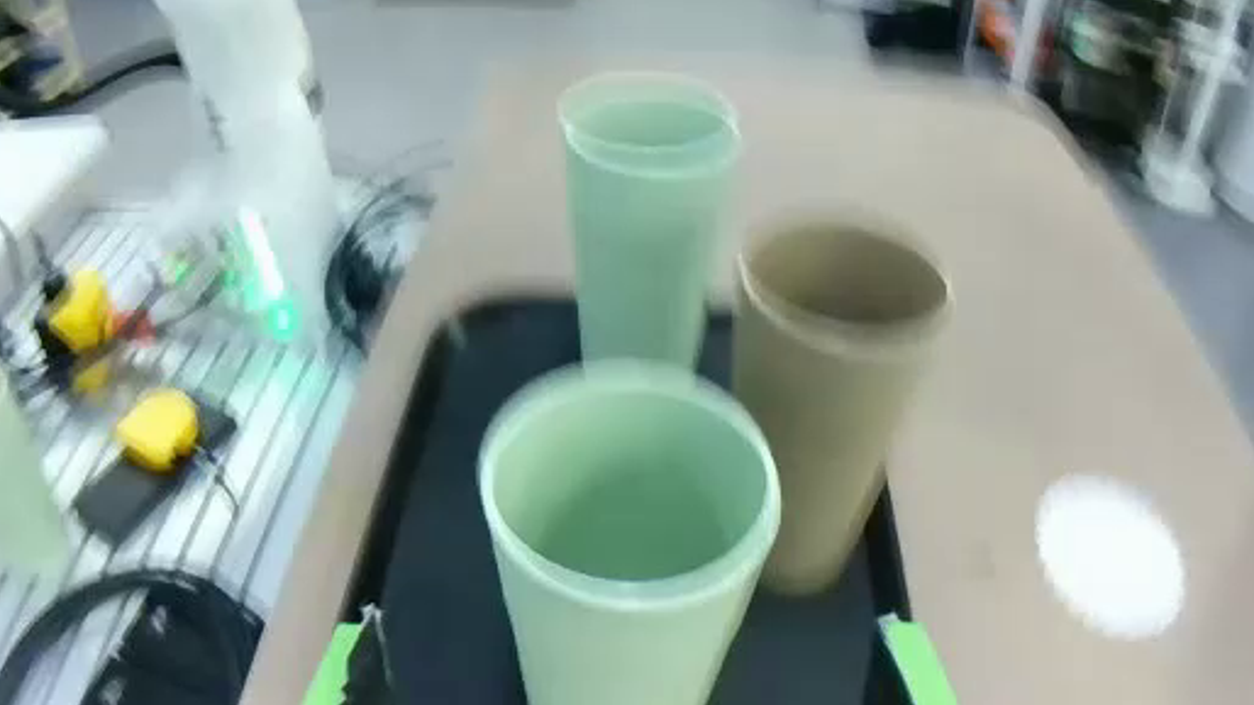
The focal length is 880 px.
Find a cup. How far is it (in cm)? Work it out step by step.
Pixel: (667, 196)
Edge pixels: (572, 220), (718, 220)
Size in pixels = 718 - 572 = 146 px
Physical size ≈ 7.2 cm
Distance from the camera = focal length × physical size / size in pixels = 880 × 7.2 / 146 = 43.4 cm
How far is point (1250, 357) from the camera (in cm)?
192.0
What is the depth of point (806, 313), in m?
0.39
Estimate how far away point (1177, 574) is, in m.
0.43
